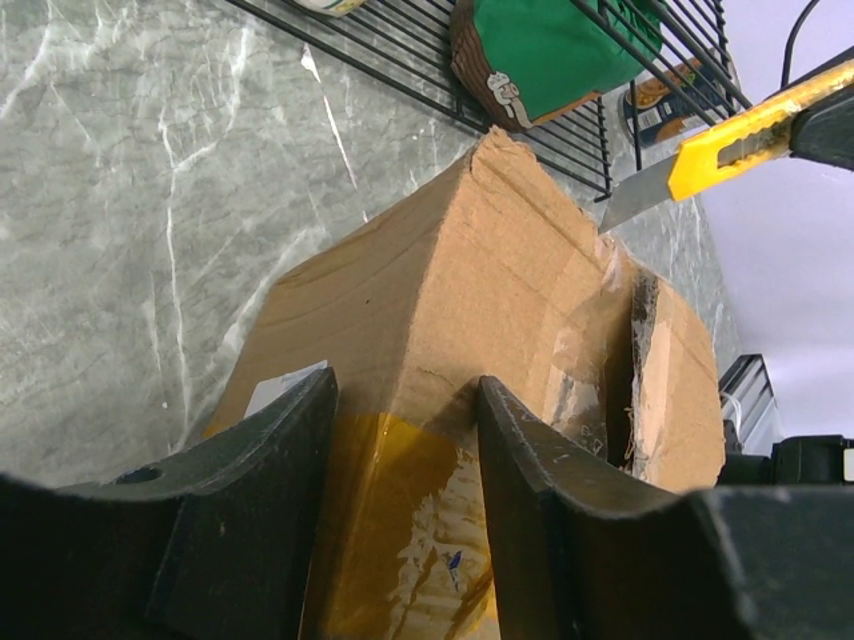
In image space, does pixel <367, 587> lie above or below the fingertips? Below.
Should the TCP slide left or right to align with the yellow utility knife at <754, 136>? right
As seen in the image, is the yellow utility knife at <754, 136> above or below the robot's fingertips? Above.
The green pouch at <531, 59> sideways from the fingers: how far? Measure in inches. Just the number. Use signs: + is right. 3.1
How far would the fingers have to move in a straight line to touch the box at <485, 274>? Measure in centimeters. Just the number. 3.9
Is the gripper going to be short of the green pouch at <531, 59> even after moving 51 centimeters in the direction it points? No.
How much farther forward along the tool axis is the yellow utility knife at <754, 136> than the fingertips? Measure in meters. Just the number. 0.086
